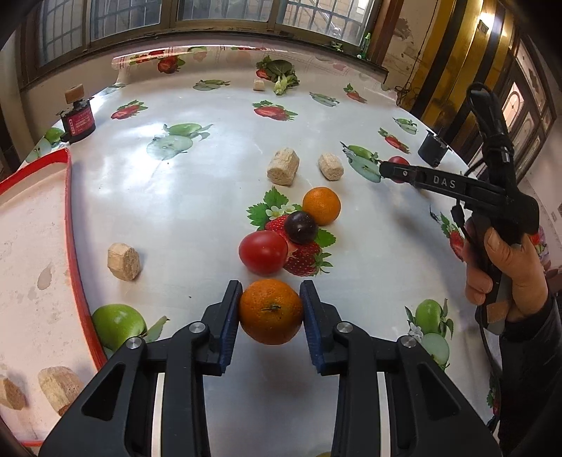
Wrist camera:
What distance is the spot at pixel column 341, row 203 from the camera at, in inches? 8.8 in
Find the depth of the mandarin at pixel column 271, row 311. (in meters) 0.099 m
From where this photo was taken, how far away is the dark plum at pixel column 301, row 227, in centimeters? 16.7 cm
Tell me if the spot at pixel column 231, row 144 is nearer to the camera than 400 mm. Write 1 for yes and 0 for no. 1
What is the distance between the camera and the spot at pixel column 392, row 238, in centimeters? 20.8 cm
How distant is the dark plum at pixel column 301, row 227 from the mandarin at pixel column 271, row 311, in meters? 0.083 m
